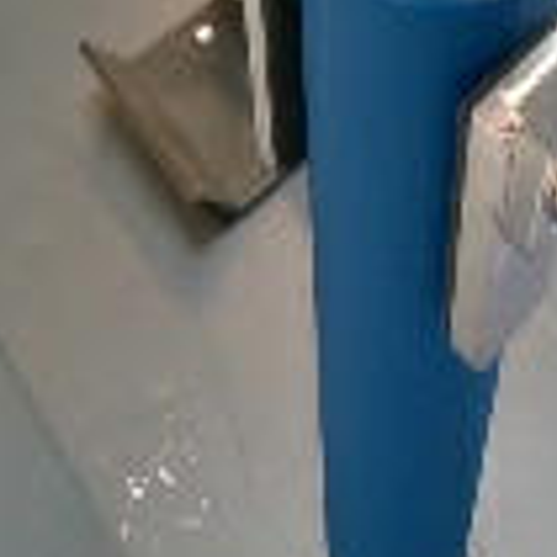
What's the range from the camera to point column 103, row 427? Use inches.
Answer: 17.8 inches.
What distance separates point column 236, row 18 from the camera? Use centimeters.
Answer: 56.3 centimeters.
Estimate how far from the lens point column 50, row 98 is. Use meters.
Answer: 0.554 meters.
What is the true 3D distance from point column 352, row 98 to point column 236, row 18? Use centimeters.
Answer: 45.4 centimeters.
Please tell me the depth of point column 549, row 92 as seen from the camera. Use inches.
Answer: 4.2 inches.
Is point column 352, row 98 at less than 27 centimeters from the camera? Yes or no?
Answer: Yes.
